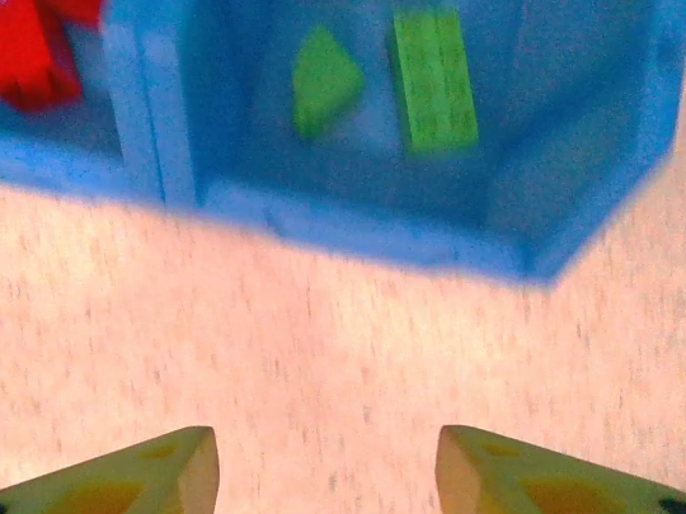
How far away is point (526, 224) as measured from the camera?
20.1 cm

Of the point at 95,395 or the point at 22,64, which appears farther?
the point at 95,395

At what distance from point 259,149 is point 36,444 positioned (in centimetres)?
17.8

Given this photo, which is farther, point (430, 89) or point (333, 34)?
point (333, 34)

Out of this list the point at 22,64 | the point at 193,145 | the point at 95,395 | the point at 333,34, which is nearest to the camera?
the point at 193,145

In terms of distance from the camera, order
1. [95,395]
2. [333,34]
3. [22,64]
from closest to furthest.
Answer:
[22,64] → [95,395] → [333,34]

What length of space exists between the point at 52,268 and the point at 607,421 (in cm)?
28.3

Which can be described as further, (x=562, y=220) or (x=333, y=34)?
(x=333, y=34)

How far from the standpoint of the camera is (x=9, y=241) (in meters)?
0.23

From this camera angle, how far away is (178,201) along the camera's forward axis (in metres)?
0.18

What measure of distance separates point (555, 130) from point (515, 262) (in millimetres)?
54

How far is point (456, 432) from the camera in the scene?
8.6cm

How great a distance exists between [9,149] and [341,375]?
0.559 ft

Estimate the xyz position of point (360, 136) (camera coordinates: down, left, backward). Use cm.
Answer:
(-6.0, -0.8, -24.8)

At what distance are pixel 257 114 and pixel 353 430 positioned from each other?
161mm

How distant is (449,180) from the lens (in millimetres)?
249

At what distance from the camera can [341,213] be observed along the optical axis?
19.2cm

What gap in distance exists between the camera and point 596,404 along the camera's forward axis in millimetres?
248

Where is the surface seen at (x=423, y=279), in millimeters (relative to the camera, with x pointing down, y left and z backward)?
(11, -40, -248)

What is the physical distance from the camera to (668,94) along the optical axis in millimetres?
146

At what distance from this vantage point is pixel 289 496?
0.763 ft

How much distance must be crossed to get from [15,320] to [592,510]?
25.2 cm

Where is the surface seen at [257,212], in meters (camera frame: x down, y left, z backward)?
(-0.017, 0.033, -0.190)
